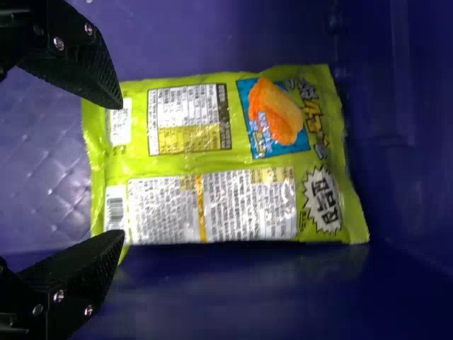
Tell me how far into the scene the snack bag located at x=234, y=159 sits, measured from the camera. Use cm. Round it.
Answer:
About 22 centimeters from the camera.
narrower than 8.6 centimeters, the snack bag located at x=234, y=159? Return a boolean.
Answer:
false
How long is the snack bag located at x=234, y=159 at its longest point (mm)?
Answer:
Probably 223 millimeters.
